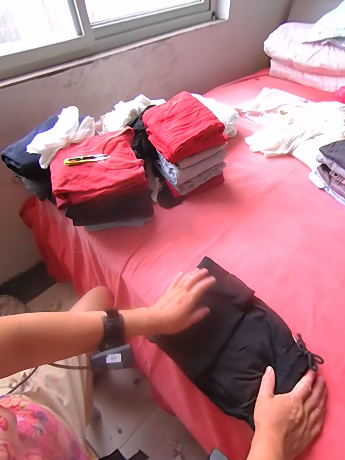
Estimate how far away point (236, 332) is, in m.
0.465
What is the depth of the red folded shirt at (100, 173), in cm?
65.7
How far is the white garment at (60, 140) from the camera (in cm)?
70.4
